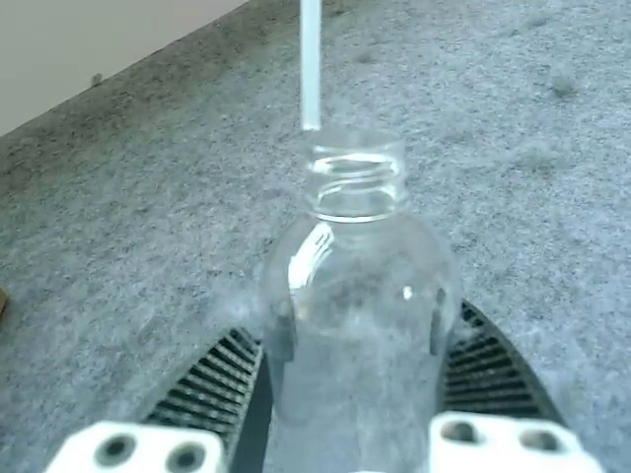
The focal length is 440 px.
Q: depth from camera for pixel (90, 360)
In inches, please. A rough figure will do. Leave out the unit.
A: 9
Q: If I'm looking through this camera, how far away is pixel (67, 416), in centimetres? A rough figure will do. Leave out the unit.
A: 21
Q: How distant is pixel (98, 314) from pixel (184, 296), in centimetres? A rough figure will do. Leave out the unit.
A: 5
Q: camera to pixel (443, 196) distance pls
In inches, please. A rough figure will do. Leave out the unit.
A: 10
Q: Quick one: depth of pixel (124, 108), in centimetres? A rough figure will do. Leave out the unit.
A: 40
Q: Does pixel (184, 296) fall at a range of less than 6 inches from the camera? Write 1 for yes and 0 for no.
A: 0
